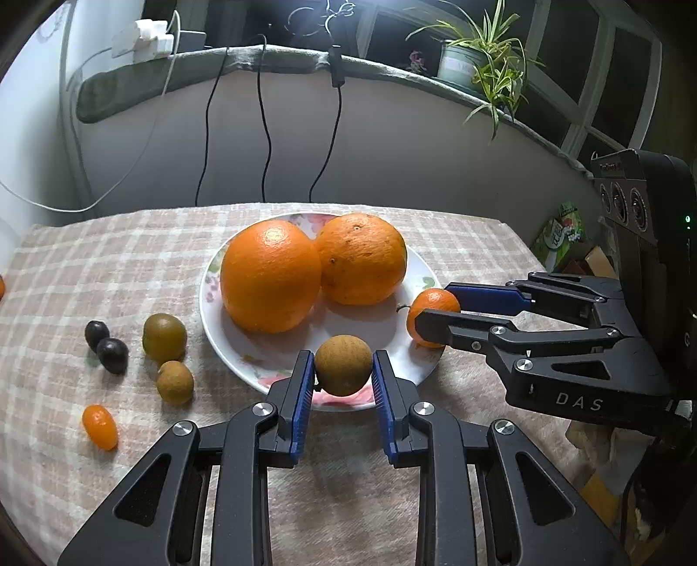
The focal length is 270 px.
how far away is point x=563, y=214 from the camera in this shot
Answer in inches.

Approximately 22.6 in

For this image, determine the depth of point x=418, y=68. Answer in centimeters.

Approximately 79.0 cm

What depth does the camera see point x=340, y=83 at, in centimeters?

Approximately 29.3 cm

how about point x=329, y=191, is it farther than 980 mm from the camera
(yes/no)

No

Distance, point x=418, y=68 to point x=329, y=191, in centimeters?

Approximately 87.9 cm

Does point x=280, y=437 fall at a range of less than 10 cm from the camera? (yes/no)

Yes

